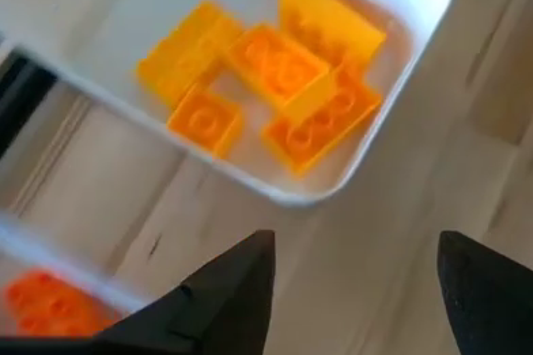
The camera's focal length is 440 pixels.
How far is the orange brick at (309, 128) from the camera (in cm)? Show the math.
Real span ≈ 6.2 cm
Endpoints: (277, 156), (364, 84)
Apparent span = sqrt((364 - 277)^2 + (156 - 84)^2) = 113 px
Distance from the camera = focal length * real span / apparent span = 440 * 6.2 / 113 = 24.1 cm
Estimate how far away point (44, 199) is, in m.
0.251
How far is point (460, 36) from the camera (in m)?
0.285
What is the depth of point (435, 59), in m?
0.281
